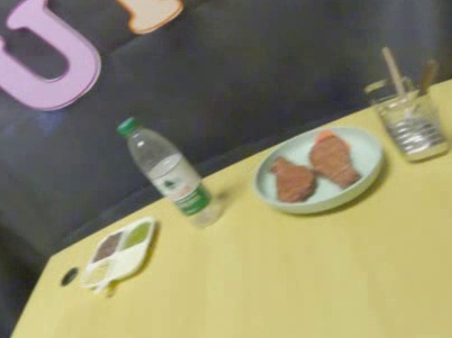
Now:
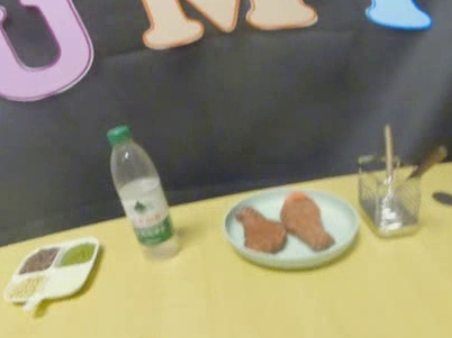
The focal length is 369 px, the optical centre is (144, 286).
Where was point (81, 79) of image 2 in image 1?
[98, 77]
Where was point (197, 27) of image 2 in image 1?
[174, 2]
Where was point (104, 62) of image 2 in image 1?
[110, 57]
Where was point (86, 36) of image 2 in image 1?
[82, 39]
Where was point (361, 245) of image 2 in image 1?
[391, 174]
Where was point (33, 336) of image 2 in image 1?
[105, 314]
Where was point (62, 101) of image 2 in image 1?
[90, 100]
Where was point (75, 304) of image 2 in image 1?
[138, 280]
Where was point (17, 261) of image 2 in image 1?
[91, 250]
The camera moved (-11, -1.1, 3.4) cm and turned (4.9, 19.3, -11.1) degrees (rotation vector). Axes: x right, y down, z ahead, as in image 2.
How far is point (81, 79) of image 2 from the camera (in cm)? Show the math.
Same point in image 1: (98, 77)
Lens distortion: too large to triangulate
Estimated depth ~ 66.4 cm
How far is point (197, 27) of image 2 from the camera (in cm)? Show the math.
Same point in image 1: (174, 2)
Lens distortion: too large to triangulate
Estimated depth ~ 55.6 cm
